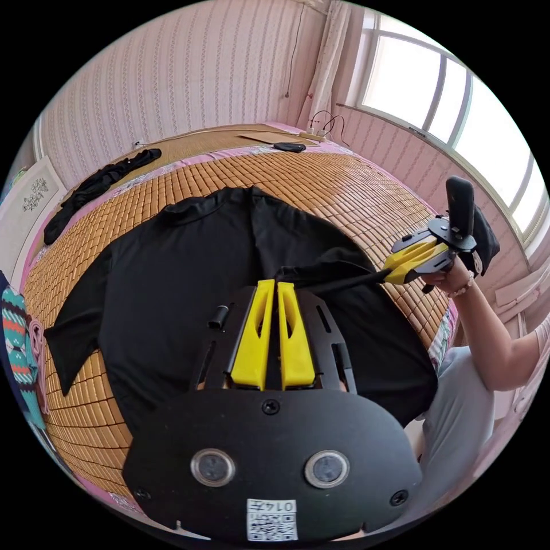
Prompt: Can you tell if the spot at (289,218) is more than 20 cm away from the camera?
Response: yes

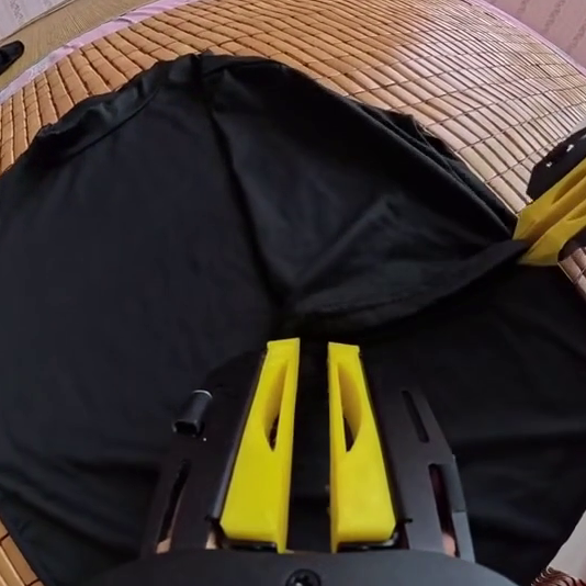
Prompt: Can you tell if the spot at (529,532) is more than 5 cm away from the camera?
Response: yes

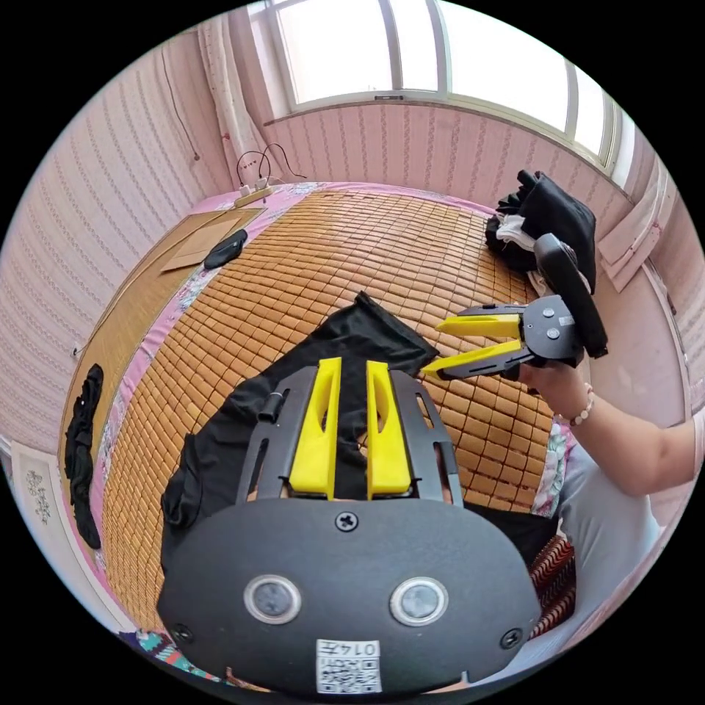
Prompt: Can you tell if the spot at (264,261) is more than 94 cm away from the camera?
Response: no

